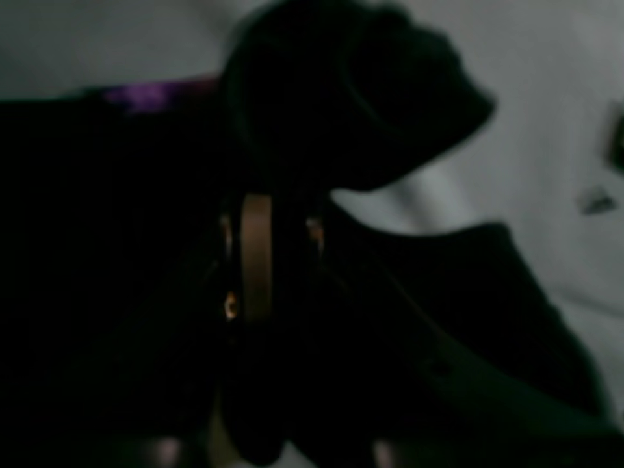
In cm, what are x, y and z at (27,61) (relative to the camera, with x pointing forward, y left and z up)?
(20.2, 17.5, 10.6)

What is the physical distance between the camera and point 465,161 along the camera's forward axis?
23.8cm

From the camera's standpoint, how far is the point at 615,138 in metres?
0.25

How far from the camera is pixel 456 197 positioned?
23.6 cm

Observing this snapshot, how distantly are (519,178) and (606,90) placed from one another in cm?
8.7

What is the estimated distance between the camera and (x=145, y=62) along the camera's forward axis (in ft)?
0.70

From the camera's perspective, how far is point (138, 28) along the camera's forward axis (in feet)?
0.70

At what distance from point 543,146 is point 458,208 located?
2.78 inches

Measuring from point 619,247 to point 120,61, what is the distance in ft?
1.12

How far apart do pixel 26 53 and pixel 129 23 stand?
6.6cm

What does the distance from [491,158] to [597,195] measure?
0.07m

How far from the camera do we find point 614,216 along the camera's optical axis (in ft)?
0.82

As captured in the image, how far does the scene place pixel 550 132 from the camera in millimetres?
247

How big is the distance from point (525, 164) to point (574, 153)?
0.04m

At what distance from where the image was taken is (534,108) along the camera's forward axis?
0.25 metres

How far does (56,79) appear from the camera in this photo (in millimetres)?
203

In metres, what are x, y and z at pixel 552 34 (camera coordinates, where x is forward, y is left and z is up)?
(0.250, -0.158, 0.132)

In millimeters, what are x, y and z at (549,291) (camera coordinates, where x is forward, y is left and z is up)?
(241, -150, -37)
